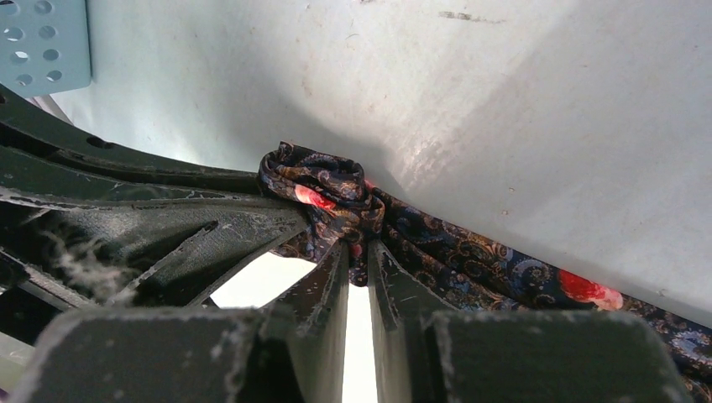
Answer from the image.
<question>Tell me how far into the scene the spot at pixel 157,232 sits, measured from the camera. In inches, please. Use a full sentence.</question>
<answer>Looking through the camera, the spot at pixel 157,232 is about 5.3 inches away.</answer>
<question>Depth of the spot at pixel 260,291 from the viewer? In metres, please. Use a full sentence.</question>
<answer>From the viewpoint of this photo, the spot at pixel 260,291 is 0.229 metres away.</answer>
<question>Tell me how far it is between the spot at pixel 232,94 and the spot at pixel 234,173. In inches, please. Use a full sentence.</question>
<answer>The actual distance between the spot at pixel 232,94 and the spot at pixel 234,173 is close to 1.8 inches.</answer>
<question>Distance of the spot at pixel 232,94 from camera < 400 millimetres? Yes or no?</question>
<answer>yes</answer>
